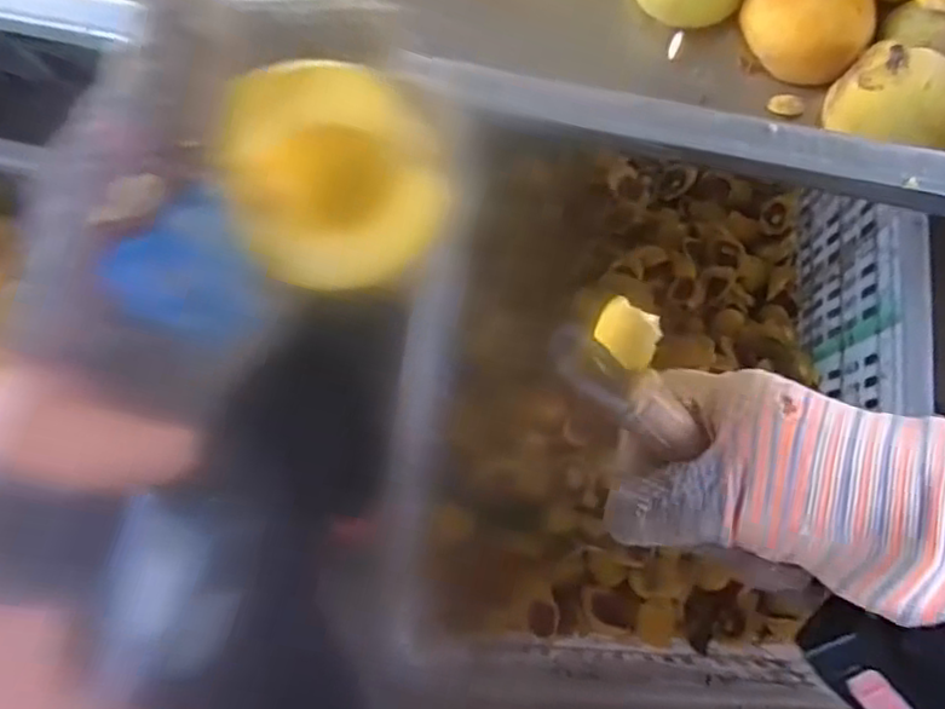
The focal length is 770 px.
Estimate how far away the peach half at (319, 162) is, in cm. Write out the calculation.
Endpoints: (215, 173), (451, 173)
Actual size ≈ 7.5 cm
Size in pixels = 451 − 215 = 236 px
Distance from the camera = focal length × actual size ÷ size in pixels = 770 × 7.5 ÷ 236 = 24.5 cm
